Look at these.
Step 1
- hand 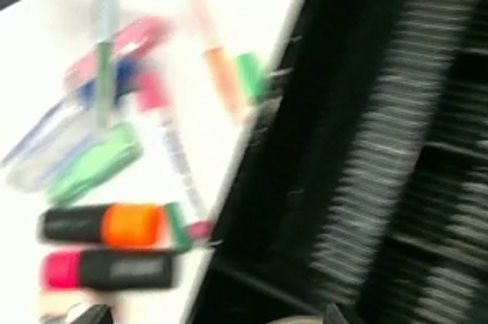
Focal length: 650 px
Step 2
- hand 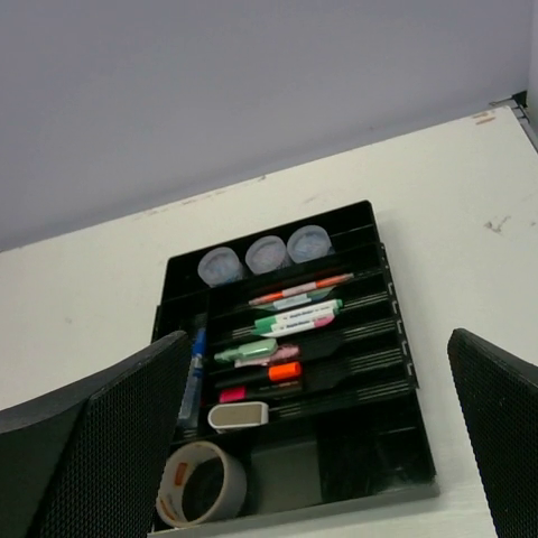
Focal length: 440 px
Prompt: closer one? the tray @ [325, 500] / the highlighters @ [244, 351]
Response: tray

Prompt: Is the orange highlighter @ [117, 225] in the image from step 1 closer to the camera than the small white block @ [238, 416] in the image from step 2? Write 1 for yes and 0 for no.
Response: 1

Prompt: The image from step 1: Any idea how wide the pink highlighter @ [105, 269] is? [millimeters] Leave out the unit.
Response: 26

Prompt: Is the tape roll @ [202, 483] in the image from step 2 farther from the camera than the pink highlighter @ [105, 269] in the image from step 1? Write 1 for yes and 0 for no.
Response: 1

